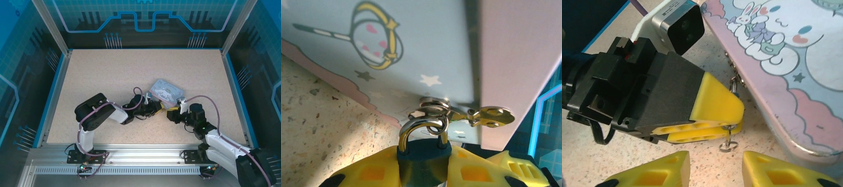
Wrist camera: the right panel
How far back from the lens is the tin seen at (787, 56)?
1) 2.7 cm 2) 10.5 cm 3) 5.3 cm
2) 10.5 cm
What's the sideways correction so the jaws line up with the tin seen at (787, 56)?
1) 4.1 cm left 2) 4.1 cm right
2) 4.1 cm right
